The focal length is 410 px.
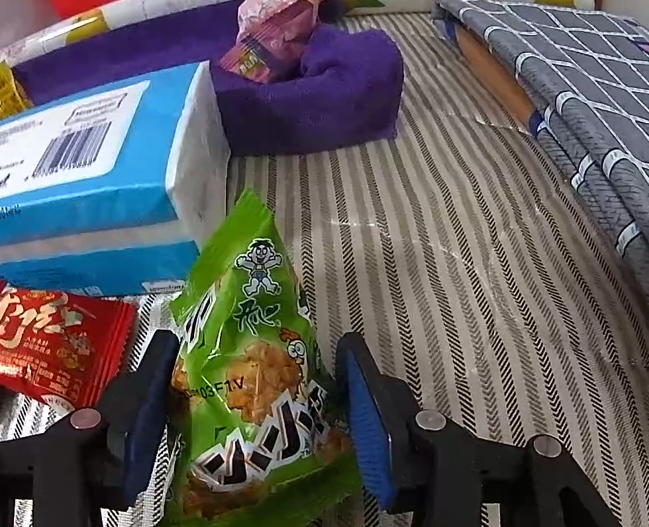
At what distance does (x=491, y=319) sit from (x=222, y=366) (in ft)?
0.323

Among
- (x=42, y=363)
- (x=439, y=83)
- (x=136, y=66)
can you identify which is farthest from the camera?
(x=136, y=66)

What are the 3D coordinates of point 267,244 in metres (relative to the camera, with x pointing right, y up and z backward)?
(-0.013, 0.004, -0.093)

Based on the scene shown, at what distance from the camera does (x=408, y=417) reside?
0.083 meters

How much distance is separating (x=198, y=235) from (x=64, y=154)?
0.061 metres

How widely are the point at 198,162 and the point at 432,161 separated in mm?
118

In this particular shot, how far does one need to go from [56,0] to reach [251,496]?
20.08 inches

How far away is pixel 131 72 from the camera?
30.4cm

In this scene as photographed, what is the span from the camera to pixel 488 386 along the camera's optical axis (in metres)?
0.123

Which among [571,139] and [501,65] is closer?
[571,139]

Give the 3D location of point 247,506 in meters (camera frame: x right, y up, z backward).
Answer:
(-0.015, -0.056, -0.080)

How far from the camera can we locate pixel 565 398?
11.6 centimetres

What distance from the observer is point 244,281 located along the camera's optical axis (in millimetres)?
88

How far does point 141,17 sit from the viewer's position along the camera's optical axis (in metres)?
0.307

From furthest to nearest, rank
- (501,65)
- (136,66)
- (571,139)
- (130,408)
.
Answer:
(136,66) → (501,65) → (571,139) → (130,408)

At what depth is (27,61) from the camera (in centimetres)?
30.8

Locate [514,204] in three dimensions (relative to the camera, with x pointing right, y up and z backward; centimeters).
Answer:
(8.9, 2.5, -17.3)

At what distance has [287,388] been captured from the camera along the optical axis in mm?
88

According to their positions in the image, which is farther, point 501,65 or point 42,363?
point 501,65

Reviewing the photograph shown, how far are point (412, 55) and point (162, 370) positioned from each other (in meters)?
0.285

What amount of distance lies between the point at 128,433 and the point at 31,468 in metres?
0.022

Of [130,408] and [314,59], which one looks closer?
[130,408]

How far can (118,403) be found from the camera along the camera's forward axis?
7.8cm
